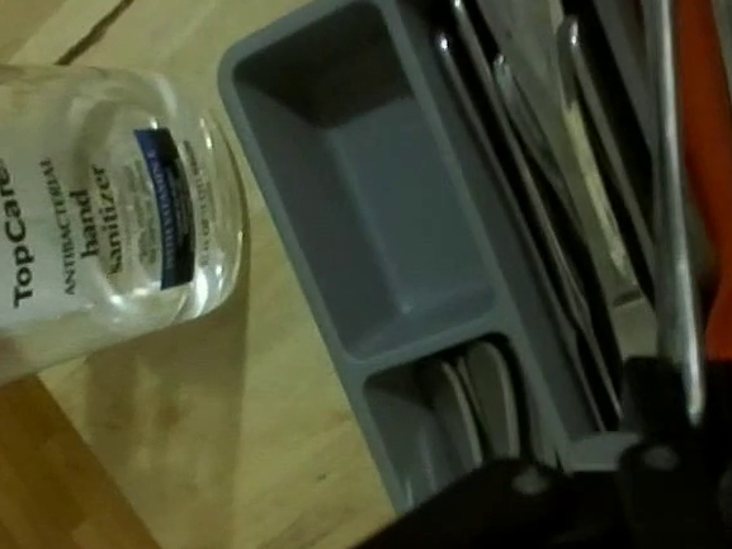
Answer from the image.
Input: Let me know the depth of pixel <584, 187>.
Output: 11.6 inches
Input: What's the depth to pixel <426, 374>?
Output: 14.1 inches
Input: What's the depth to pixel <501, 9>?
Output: 11.5 inches
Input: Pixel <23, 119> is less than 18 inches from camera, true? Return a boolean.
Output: true
